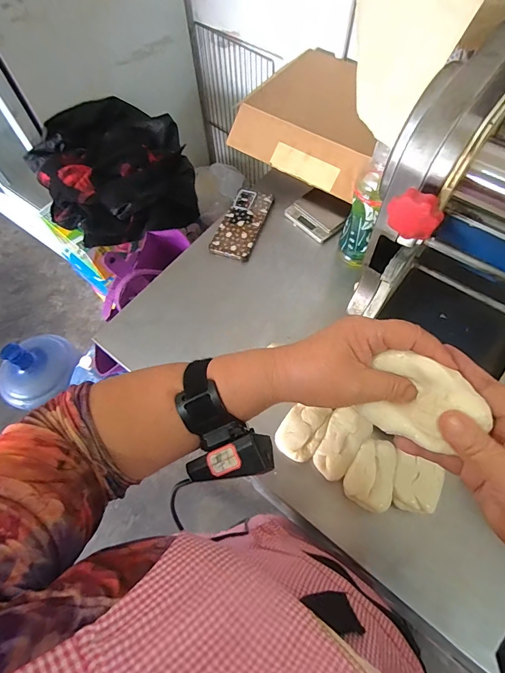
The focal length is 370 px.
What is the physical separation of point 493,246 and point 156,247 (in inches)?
27.66

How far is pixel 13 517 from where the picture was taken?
0.216 meters

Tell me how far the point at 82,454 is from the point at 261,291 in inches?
17.42

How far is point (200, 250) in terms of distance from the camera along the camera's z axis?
2.296 ft

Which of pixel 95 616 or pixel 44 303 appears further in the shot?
pixel 44 303

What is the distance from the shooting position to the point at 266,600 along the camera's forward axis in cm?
23.6

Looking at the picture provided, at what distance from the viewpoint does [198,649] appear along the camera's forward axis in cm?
19.6

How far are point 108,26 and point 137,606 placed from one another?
1.111m

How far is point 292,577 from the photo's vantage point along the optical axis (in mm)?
312

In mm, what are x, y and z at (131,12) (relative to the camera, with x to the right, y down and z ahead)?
(-287, -771, 875)

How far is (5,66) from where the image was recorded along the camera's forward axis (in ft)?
2.490

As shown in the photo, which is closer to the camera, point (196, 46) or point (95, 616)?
point (95, 616)

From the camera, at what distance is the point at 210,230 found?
71.7cm

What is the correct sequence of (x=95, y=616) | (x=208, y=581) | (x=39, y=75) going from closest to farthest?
(x=95, y=616) < (x=208, y=581) < (x=39, y=75)

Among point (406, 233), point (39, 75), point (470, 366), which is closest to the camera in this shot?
point (470, 366)

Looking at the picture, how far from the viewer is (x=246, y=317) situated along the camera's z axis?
638 millimetres

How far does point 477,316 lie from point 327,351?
48.7 centimetres

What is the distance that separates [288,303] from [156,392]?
395 mm

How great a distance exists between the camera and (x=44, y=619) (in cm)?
16.8

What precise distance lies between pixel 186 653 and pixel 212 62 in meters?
1.324

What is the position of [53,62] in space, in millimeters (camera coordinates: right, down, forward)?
(-440, -604, 812)

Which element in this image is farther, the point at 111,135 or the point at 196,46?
the point at 196,46

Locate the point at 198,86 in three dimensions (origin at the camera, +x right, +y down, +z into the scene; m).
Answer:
(-0.171, -0.795, 1.168)
